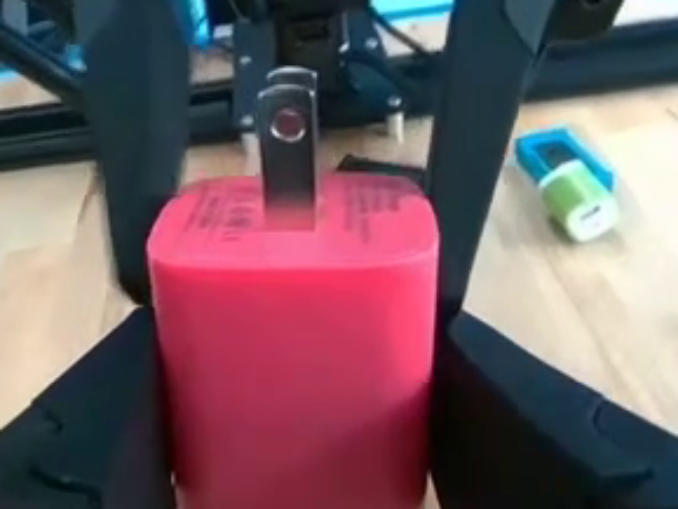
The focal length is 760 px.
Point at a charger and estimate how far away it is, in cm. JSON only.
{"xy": [294, 249], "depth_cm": 8.0}
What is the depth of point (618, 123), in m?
0.515
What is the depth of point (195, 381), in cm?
8.2
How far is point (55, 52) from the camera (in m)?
0.551
